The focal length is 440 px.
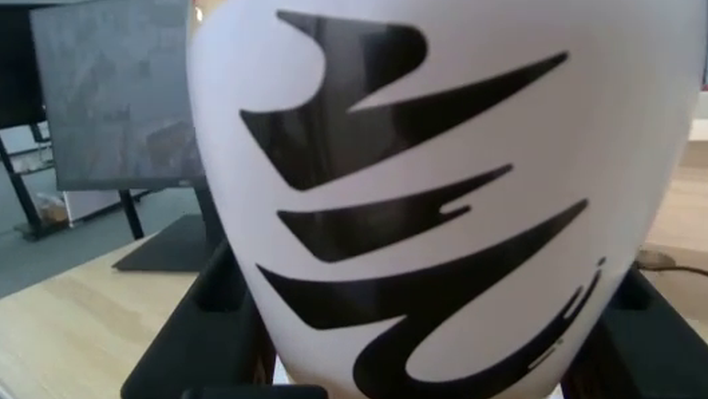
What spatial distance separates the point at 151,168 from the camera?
0.659 meters

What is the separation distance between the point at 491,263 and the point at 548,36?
28 millimetres

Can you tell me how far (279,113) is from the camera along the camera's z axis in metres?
0.053

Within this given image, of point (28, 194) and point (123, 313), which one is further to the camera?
point (28, 194)

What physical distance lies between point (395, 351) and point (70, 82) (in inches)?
30.34

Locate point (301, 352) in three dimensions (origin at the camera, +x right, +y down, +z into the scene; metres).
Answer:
(-0.009, 0.026, 0.075)

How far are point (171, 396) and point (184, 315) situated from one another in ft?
0.057

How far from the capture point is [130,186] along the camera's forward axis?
67.6 cm

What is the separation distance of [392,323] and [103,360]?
0.499m

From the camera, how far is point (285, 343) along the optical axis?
77 mm

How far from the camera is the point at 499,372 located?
2.68 inches

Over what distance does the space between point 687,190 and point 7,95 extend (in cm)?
371.8

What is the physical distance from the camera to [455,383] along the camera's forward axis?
0.225 feet

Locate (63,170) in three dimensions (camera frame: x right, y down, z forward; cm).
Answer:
(-45.4, -4.5, 70.7)

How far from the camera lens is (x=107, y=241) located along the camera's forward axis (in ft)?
10.334

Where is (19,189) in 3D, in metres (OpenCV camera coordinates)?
(-2.561, -0.078, 3.475)

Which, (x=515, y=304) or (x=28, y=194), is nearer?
(x=515, y=304)

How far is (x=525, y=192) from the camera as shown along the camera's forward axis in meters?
0.053

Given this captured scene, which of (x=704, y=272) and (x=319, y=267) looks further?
(x=704, y=272)

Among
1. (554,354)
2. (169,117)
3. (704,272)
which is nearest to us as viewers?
(554,354)

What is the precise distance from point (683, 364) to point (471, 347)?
0.116 ft

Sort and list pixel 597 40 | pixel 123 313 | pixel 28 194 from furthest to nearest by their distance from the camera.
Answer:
pixel 28 194
pixel 123 313
pixel 597 40

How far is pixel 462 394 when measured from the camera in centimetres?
7.0
